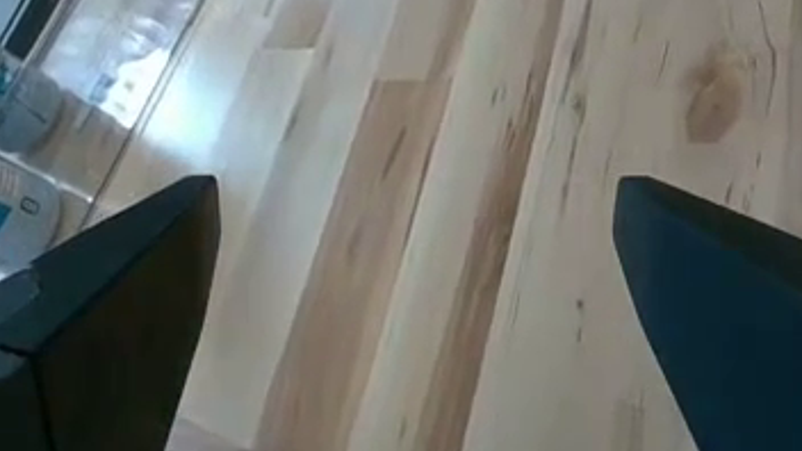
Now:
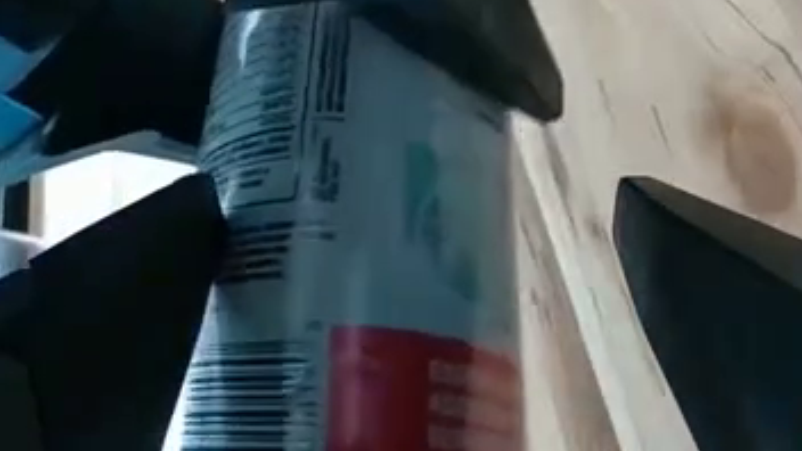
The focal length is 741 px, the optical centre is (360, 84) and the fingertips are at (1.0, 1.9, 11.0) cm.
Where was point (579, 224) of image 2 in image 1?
[569, 95]
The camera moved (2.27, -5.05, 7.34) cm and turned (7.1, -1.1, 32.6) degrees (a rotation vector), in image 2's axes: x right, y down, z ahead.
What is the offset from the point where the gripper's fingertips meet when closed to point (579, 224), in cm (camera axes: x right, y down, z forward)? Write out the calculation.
In image 1: (569, 95)
Lens distortion: small
Without the rotation = (569, 95) rotated by (-7.1, 1.1, -32.6) degrees = (582, 63)
Disparity in y = 63 - 224 = -161 px
Pixels from centre = 63 - 84 = -21 px
Depth = (focal length * move down - pixels from centre * move ahead) / disparity = (741 * (-5.05) - (-21) * 7.34) / (-161) = (-3742.05 - (-154.14)) / (-161) = -3587.91 / (-161) = 22.3 cm
Right of the camera = (x - centre x) * depth / focal length = (579 - 360) * 22.3 / 741 = 6.6 cm
Down from the camera = (y - centre y) * depth / focal length = (224 - 84) * 22.3 / 741 = 4.2 cm
From the fingertips = (right, down, depth) - fingertips = (6.6, 4.2, 22.3) - (1.0, 1.9, 11.0) = (5.6, 2.3, 11.3) cm
Would the fingertips close on that exact spot? no
